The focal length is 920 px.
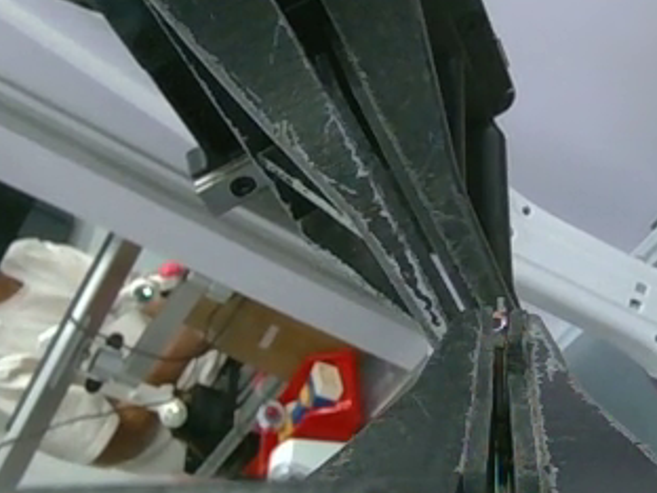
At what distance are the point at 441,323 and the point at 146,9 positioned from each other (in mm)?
84

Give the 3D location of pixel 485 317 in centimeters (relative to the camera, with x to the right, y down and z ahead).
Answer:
(2.3, 1.0, 13.4)

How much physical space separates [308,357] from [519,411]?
4.349ft

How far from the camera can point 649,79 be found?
0.807m

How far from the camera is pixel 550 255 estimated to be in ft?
1.914

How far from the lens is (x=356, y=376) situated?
4.470 ft

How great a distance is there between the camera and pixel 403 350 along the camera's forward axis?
1195 mm

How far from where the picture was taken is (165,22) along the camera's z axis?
18.2 cm

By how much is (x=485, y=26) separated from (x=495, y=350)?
10.7 cm

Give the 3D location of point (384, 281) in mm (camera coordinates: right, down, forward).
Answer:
(12, 7, 195)

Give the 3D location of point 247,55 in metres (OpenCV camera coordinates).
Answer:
(-0.013, -0.033, 0.165)

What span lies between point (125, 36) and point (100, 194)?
33.33 inches

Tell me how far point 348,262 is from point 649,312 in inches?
16.29

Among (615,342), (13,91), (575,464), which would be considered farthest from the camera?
(13,91)

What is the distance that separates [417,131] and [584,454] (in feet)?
0.285

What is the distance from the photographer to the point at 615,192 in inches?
35.07

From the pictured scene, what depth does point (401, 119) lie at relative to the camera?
0.529 feet

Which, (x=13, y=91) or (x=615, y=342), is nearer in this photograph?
(x=615, y=342)

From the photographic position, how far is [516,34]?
0.795 m

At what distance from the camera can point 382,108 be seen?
0.530ft

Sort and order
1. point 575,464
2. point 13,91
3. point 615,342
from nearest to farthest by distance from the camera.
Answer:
point 575,464, point 615,342, point 13,91
